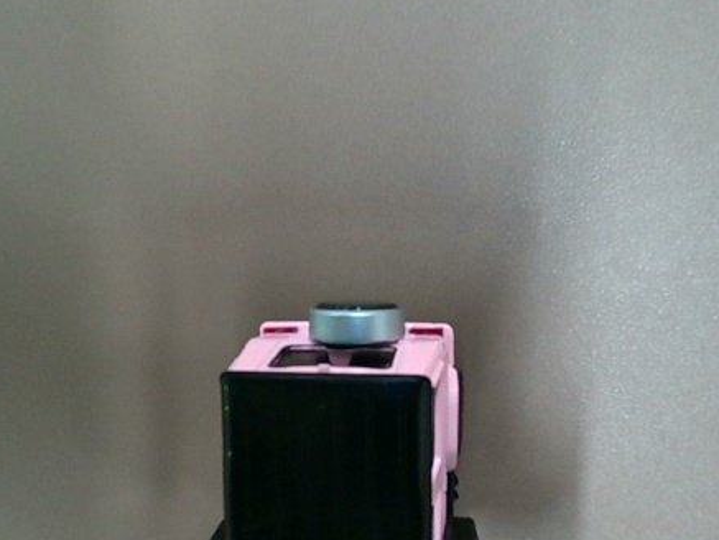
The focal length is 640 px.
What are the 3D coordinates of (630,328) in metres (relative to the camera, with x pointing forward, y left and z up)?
(0.157, -0.068, -0.015)

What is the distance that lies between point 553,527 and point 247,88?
0.141 m

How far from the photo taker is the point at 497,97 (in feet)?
0.529

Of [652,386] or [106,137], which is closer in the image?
[652,386]

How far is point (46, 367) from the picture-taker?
18.7cm

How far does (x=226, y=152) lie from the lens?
0.573 ft

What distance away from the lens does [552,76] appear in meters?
0.159

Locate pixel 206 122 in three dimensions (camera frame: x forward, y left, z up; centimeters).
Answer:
(17.5, 4.1, 3.9)

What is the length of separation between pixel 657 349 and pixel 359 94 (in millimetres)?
100

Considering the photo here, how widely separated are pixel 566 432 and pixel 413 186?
0.245 feet

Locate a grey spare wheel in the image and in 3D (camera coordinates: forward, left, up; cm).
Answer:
(356, 320), at (12.7, 0.1, -1.0)

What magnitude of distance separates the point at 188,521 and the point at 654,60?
6.84 inches

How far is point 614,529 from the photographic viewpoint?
15.8cm

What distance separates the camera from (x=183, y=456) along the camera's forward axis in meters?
0.180

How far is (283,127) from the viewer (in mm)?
172

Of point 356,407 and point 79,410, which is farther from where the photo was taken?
point 79,410

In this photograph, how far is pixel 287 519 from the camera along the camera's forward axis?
0.122 m

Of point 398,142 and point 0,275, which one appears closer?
point 398,142
